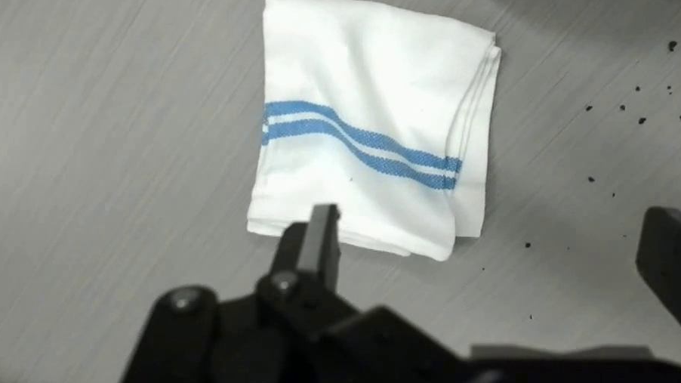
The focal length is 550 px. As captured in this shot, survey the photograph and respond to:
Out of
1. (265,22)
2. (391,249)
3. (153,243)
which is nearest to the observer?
(265,22)

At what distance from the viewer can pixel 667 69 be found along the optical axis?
33.7 centimetres

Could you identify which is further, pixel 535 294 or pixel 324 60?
pixel 535 294

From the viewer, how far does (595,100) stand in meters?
0.351

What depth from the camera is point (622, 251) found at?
399 millimetres

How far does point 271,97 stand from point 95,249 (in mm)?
192

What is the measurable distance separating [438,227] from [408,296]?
0.336ft

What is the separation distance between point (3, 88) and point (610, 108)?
400 mm

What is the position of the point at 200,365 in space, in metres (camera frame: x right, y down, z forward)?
(-0.022, 0.028, 0.094)

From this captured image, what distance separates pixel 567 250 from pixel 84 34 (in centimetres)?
36.2

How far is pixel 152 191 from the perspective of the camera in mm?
408

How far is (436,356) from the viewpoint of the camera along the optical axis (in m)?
0.088

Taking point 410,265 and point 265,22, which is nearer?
point 265,22

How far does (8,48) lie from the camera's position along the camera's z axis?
36.8cm

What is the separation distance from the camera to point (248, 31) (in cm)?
35.1

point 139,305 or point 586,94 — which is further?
point 139,305

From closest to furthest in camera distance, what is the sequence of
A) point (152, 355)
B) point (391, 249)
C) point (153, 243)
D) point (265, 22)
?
point (152, 355), point (265, 22), point (391, 249), point (153, 243)

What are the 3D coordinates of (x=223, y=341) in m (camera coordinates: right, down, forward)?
(-0.022, 0.028, 0.108)

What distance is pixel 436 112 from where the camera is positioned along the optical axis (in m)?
0.344

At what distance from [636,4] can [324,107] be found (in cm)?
20.3

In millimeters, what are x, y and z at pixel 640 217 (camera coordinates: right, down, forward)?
(216, 19, 385)

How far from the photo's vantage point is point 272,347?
0.115m
